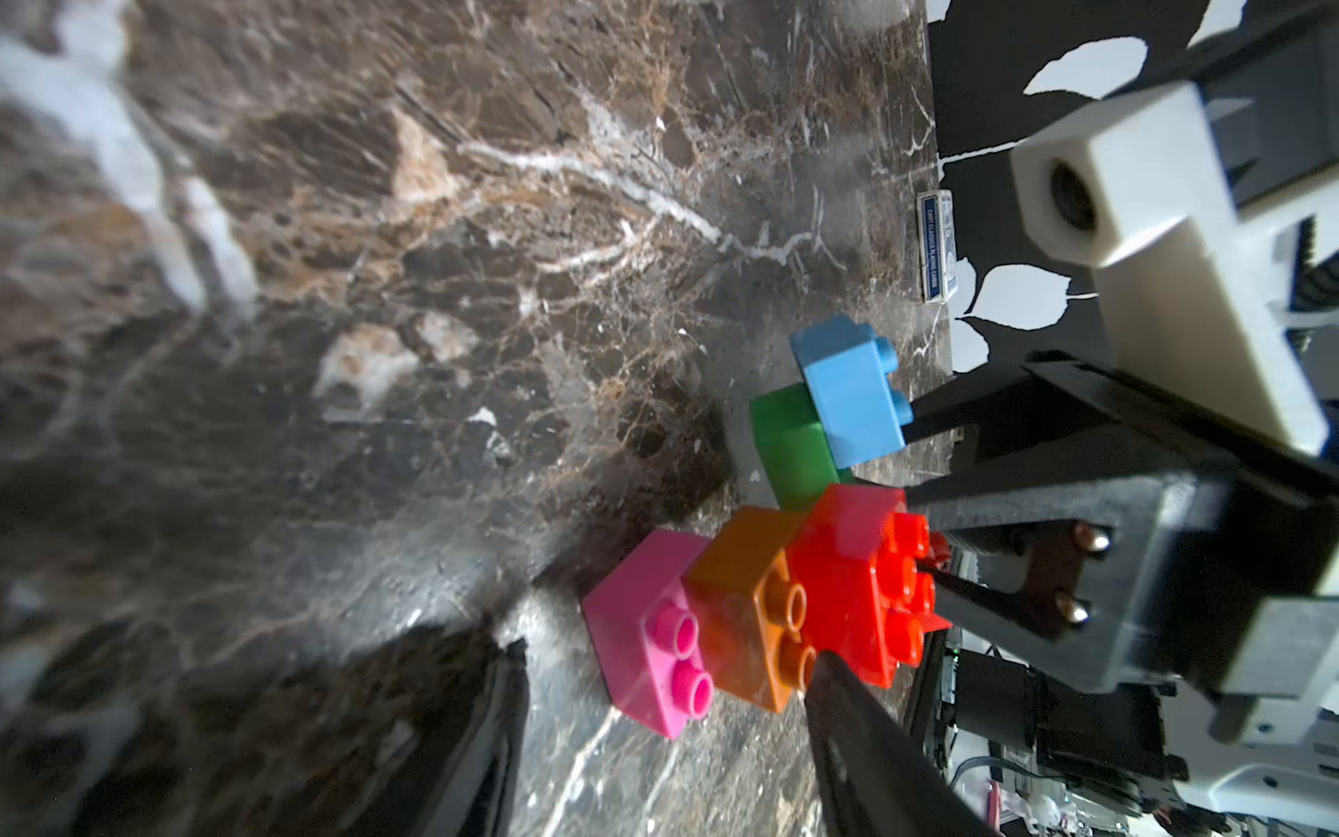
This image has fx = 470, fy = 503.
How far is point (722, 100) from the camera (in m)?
0.168
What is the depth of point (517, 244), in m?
0.101
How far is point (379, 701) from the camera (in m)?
0.079
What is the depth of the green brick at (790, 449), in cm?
13.1
